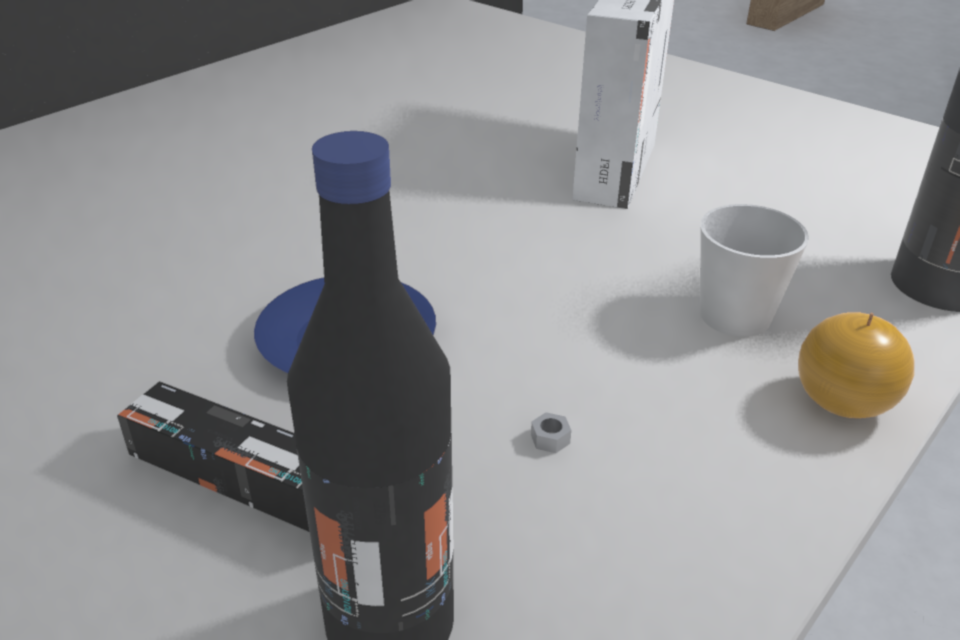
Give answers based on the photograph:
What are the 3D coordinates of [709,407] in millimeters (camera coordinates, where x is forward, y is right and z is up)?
(677, 175, -67)

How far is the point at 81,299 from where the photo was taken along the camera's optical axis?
78.6 centimetres

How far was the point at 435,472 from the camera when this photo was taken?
422 millimetres

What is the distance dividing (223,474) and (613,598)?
0.26 metres

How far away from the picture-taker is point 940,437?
163.0 cm

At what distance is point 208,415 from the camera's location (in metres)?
0.61

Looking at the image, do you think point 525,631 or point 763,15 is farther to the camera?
point 763,15

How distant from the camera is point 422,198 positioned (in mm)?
941

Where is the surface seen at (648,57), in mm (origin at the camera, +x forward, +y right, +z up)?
(847, 160, 250)

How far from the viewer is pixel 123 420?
1.992ft

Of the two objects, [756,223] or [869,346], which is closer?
[869,346]

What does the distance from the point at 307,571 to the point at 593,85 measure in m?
0.54

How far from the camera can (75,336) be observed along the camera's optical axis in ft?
2.44

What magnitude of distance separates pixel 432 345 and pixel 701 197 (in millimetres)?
620

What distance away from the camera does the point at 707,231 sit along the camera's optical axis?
748mm

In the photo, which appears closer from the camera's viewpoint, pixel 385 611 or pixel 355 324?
pixel 355 324

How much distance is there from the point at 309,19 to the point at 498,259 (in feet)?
2.32
